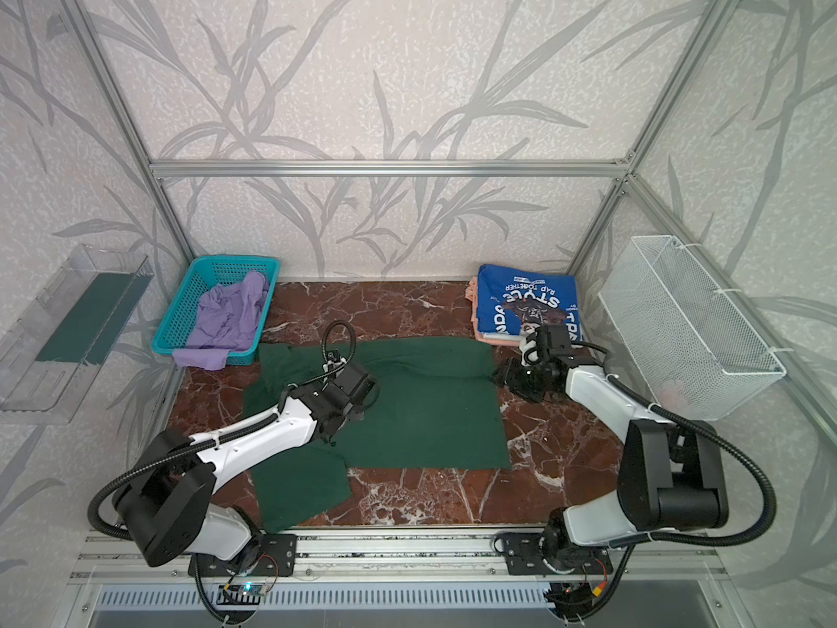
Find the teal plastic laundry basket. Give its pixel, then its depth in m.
(176, 332), 1.039 m
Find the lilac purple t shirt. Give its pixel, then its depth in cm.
(228, 317), 112.2 cm
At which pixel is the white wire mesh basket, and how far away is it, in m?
(690, 364), 0.791 m
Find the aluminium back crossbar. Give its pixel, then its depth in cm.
(590, 169), 96.9 cm
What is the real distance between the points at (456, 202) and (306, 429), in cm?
78.2
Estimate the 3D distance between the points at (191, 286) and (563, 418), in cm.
106.5
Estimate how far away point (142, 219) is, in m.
0.974
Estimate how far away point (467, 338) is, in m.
1.092
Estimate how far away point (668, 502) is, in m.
0.442
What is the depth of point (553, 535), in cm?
67.0
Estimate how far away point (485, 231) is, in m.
1.157
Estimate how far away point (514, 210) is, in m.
1.104
